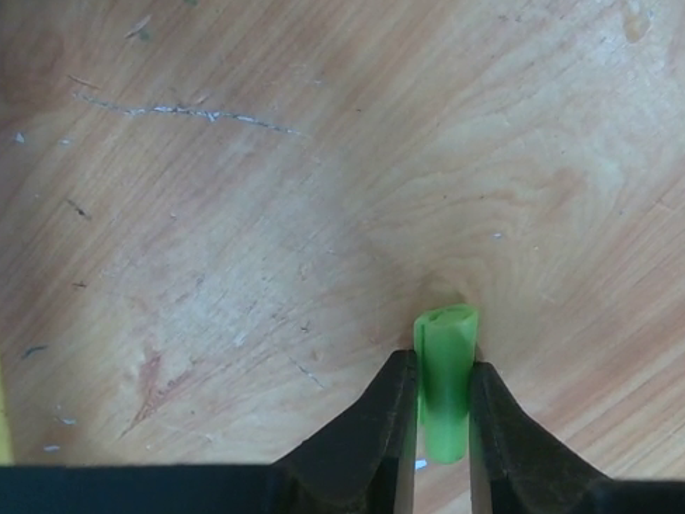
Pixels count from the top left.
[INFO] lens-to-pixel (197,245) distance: 6 in
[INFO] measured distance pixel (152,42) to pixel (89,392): 3 in
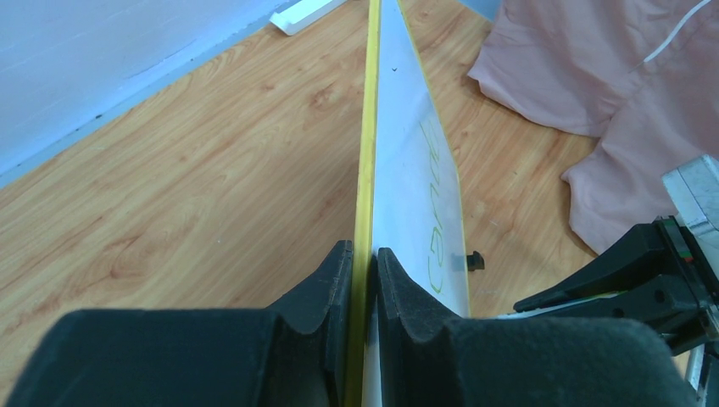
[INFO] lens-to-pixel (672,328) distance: 9 in
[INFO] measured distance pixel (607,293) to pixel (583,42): 15 in
